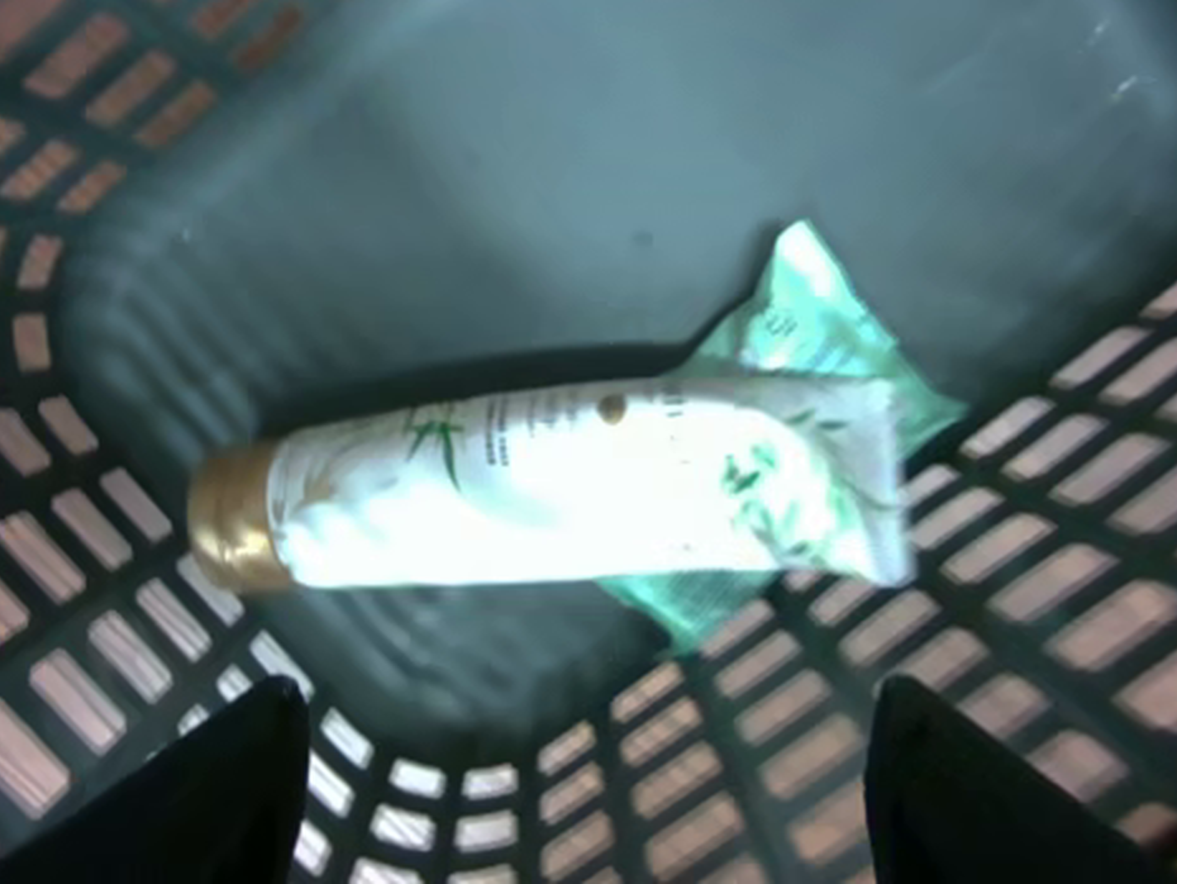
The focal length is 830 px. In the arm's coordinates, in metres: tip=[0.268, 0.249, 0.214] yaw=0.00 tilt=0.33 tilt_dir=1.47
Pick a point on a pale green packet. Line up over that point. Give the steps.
Pale green packet: pixel (806, 330)
Spot straight below the gripper: (553, 486)
Offset right in the image ≈ 0.083 m
Offset up in the image ≈ 0.044 m
Image right, in the arm's axes = (cos(yaw), sin(yaw)) = (cos(0.00), sin(0.00)) = (1.000, 0.000)
Image up, in the arm's axes = (-sin(yaw), cos(yaw)) = (0.000, 1.000)
Move = offset right * image right + offset up * image up = 0.083 * (1.000, 0.000) + 0.044 * (0.000, 1.000) = (0.083, 0.044) m
New position = tip + move = (0.268, 0.249) + (0.083, 0.044) = (0.351, 0.293) m
Distance to move = sqrt(0.083^2 + 0.044^2) = 0.094 m
Lined up already (within 0.02 m)? 0.094 >= 0.02, so no
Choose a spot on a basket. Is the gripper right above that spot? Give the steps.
Basket: pixel (186, 211)
Spot straight below the gripper: (553, 486)
Offset right in the image ≈ -0.119 m
Offset up in the image ≈ 0.080 m
Image right, in the arm's axes = (cos(yaw), sin(yaw)) = (cos(0.00), sin(0.00)) = (1.000, 0.000)
Image up, in the arm's axes = (-sin(yaw), cos(yaw)) = (0.000, 1.000)
Move = offset right * image right + offset up * image up = -0.119 * (1.000, 0.000) + 0.080 * (0.000, 1.000) = (-0.119, 0.080) m
New position = tip + move = (0.268, 0.249) + (-0.119, 0.080) = (0.149, 0.329) m
Distance to move = sqrt((-0.119)^2 + 0.080^2) = 0.143 m
Lined up (within 0.02 m)? 0.143 >= 0.02, so no
